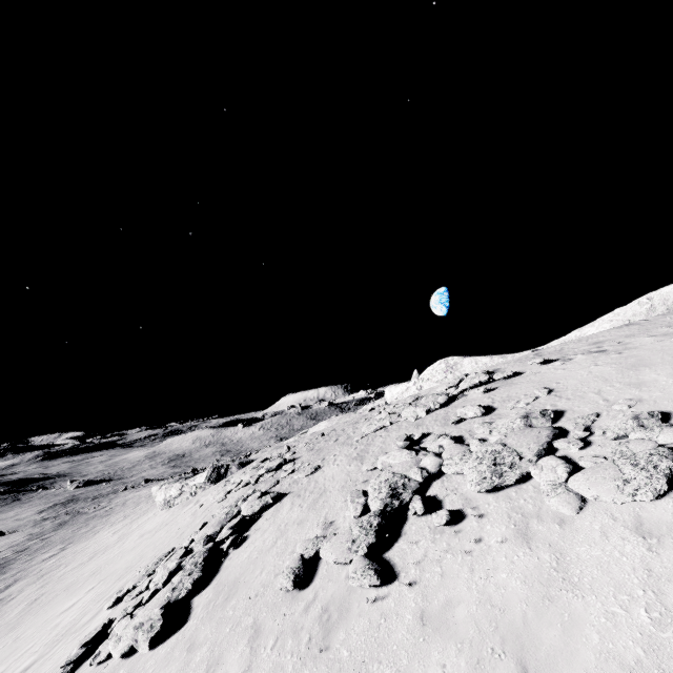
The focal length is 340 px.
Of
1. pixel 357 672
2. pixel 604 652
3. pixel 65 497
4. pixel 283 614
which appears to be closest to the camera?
pixel 604 652

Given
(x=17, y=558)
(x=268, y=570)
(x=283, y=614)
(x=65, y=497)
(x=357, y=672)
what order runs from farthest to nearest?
(x=65, y=497) → (x=17, y=558) → (x=268, y=570) → (x=283, y=614) → (x=357, y=672)

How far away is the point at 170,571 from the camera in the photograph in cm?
1253

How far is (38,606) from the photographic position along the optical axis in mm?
20469

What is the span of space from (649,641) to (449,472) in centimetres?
551

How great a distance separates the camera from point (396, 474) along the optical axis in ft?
35.9

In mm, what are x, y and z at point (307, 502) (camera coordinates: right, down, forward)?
(-1147, 6571, 13352)

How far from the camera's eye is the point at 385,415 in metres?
18.7

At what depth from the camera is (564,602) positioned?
18.5ft

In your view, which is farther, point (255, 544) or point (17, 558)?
point (17, 558)

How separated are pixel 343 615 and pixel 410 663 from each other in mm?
1957

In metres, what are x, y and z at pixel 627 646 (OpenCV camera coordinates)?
(4.13, 4.40, 4.78)

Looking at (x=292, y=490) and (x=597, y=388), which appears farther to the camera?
(x=292, y=490)

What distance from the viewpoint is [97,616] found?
45.2 ft

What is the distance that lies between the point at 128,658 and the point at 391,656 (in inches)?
328

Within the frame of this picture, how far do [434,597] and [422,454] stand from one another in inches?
193

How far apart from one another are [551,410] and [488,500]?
3.80 metres

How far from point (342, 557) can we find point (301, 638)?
190 cm

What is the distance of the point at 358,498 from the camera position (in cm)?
1069

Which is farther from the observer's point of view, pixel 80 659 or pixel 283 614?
pixel 80 659

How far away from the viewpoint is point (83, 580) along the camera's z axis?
68.6ft

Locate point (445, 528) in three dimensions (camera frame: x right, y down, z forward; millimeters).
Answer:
(2734, 4821, 8453)

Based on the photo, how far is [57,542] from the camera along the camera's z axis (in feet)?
122
